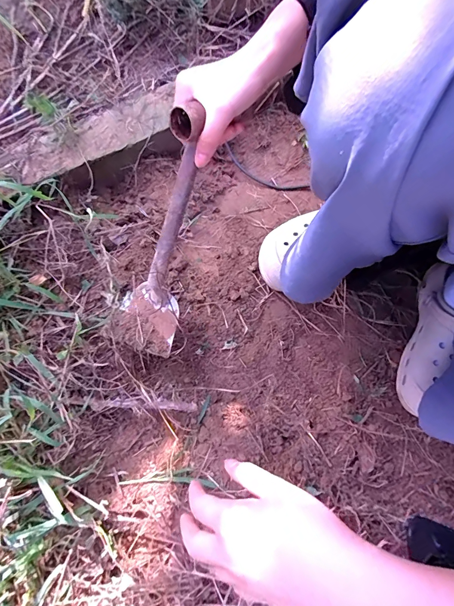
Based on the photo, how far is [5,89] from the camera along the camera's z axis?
2.126 ft

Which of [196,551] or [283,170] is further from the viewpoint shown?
[283,170]

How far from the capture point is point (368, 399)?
0.49 meters

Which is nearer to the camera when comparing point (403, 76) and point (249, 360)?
point (403, 76)

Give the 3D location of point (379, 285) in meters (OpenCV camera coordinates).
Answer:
(0.239, -0.027, 0.534)

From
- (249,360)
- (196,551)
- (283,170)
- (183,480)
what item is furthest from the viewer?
(283,170)

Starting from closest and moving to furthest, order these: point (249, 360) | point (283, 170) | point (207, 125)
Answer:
1. point (207, 125)
2. point (249, 360)
3. point (283, 170)

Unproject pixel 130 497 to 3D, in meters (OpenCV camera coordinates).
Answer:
(-0.127, 0.257, 0.451)

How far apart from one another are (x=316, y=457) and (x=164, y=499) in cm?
20.5

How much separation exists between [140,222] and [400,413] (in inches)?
19.24

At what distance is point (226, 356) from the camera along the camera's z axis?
0.50 m

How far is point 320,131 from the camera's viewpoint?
18.3cm

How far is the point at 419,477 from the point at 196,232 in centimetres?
48.2

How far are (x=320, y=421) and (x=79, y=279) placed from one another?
0.42 meters

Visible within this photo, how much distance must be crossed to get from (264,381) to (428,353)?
226 millimetres

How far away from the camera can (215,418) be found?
474 mm

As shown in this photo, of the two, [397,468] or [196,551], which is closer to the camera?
[196,551]

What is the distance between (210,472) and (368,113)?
1.421 feet

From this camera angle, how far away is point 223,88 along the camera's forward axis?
0.31 metres

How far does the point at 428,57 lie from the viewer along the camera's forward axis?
0.443 ft

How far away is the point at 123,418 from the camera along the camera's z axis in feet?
1.58

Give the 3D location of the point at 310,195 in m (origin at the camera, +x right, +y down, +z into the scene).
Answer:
(0.144, -0.184, 0.586)

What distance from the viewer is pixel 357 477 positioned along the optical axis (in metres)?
0.45
